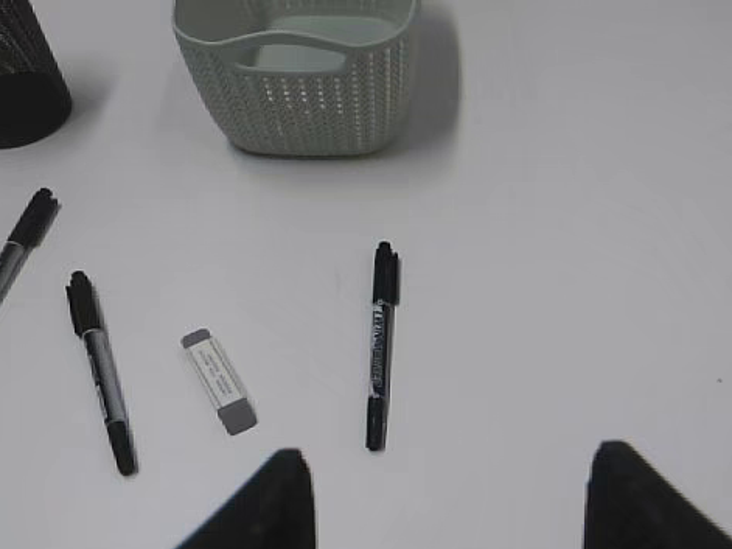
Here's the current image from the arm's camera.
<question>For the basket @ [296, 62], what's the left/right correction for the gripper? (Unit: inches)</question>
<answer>It's 3 in to the left.</answer>
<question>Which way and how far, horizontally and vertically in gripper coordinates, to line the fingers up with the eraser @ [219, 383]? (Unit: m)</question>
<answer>Shift 0.11 m to the left and 0.11 m down.</answer>
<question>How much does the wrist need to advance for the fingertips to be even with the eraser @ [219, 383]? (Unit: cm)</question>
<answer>25 cm from the fingertips.</answer>
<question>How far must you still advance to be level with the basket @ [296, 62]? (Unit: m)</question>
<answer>0.40 m or so.</answer>
